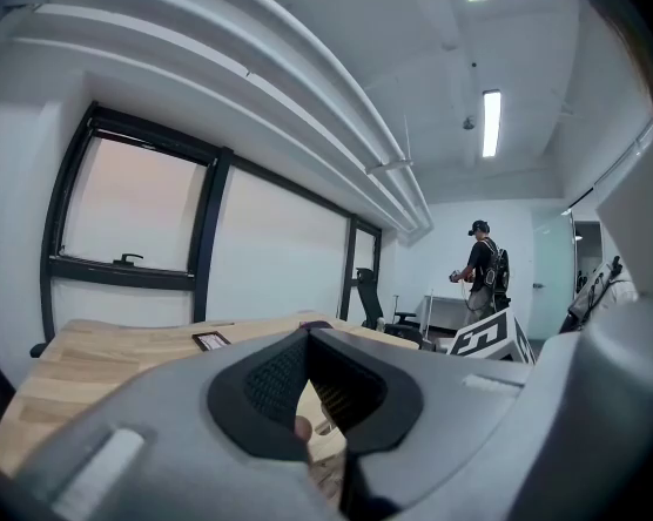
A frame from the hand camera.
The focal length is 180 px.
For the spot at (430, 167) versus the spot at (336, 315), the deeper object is the spot at (430, 167).
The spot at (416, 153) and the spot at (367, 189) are 1.98 meters apart.
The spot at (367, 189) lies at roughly 1.95 meters from the camera.
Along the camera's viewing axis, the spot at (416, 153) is 2.88 meters out.
